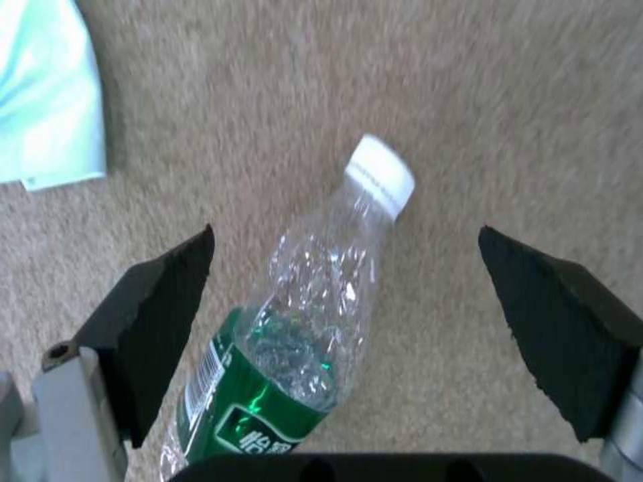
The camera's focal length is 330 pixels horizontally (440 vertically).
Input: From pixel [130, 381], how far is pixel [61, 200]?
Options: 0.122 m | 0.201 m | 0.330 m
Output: 0.201 m
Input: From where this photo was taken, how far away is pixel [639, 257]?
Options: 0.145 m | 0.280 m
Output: 0.145 m
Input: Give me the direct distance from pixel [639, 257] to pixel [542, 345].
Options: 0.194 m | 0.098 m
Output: 0.098 m
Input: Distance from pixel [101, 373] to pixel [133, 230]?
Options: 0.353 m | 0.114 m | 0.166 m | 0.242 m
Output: 0.166 m
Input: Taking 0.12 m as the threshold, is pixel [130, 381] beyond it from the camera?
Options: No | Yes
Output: No
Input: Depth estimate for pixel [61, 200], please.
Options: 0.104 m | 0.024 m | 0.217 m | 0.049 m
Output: 0.217 m
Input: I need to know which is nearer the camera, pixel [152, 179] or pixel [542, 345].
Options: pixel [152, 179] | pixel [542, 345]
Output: pixel [542, 345]
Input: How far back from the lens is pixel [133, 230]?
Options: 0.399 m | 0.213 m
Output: 0.213 m
